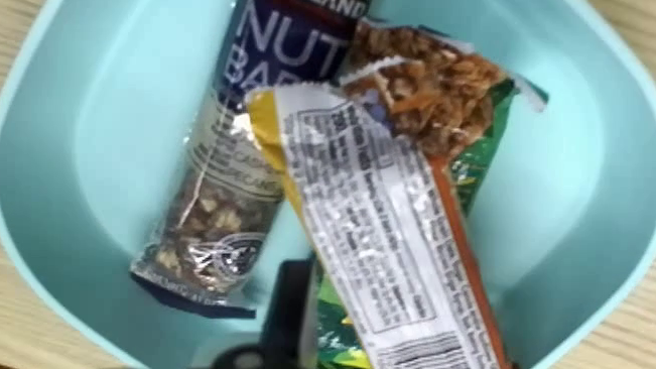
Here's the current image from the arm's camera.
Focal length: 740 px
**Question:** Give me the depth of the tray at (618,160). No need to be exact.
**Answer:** About 9 inches from the camera.

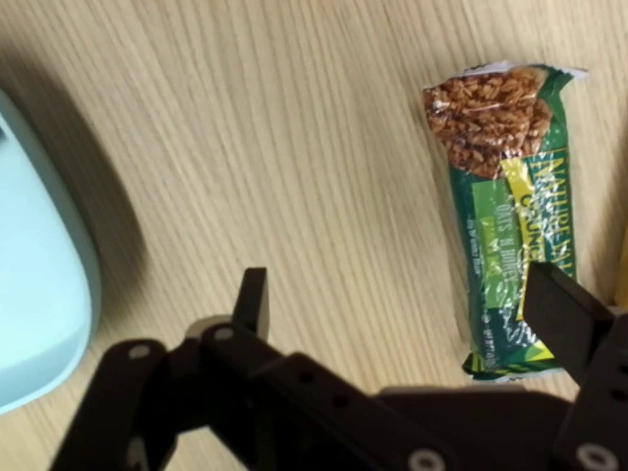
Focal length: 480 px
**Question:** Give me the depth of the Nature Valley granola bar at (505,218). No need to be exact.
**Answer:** About 7 inches from the camera.

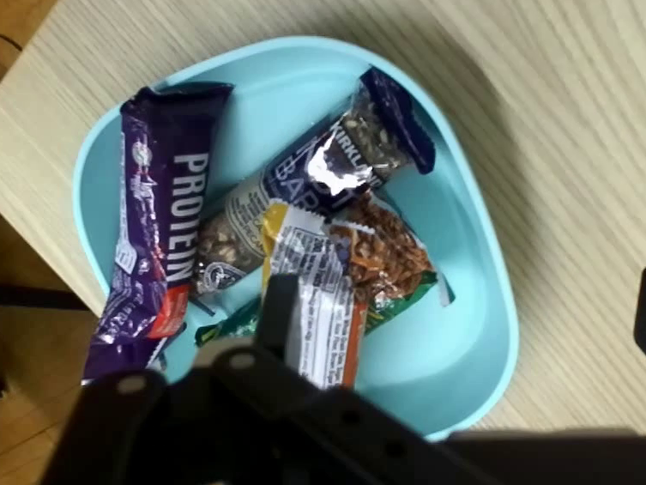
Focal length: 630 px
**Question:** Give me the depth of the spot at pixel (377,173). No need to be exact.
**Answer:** About 9 inches from the camera.

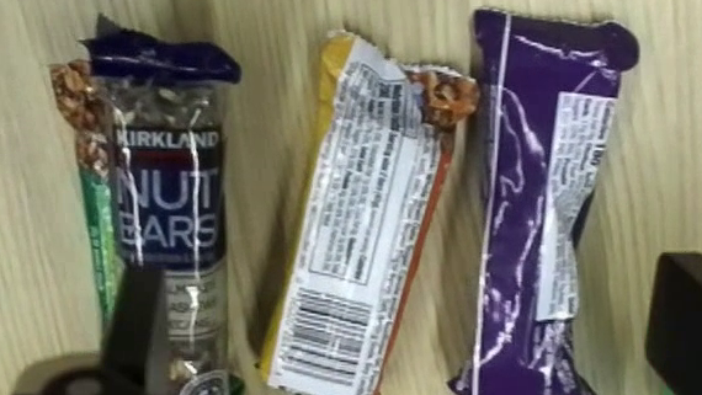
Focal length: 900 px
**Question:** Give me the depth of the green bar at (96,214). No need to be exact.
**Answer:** About 11 inches from the camera.

